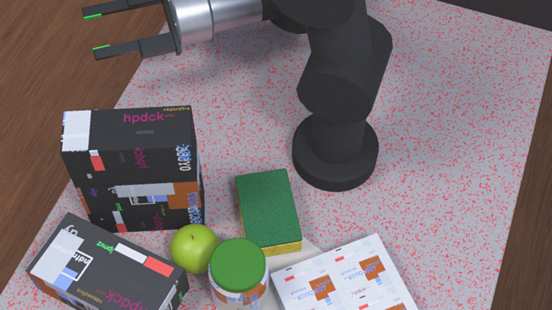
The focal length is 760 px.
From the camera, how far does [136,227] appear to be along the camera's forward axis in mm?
980

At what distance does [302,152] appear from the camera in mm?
1016

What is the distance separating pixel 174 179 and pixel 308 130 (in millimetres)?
231

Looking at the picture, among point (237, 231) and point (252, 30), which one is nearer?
point (237, 231)

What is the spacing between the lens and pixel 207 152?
3.469ft

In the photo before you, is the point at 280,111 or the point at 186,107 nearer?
the point at 186,107

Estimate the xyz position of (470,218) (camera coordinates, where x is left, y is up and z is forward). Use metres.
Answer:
(-0.257, -0.083, 1.004)

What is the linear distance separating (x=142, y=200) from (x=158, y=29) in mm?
1182

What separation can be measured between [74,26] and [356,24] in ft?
4.583

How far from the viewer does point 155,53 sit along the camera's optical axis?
101.5 centimetres

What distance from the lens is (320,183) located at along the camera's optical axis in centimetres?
100.9

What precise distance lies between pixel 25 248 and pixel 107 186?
891 mm

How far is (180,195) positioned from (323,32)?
0.888 feet

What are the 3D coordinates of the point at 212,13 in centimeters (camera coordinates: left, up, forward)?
(8.4, 18.9, 101.6)

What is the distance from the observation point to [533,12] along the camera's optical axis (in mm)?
1159

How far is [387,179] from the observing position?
1.035 meters

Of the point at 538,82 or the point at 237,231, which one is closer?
the point at 237,231

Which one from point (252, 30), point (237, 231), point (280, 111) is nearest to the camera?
point (237, 231)

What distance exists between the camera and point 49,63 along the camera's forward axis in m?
1.963

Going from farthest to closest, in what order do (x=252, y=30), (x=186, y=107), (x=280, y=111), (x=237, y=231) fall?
(x=252, y=30), (x=280, y=111), (x=237, y=231), (x=186, y=107)

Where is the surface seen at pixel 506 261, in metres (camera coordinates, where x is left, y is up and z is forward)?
(-0.507, -0.235, 1.674)

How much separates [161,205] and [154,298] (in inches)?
4.66

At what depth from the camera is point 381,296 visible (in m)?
0.912
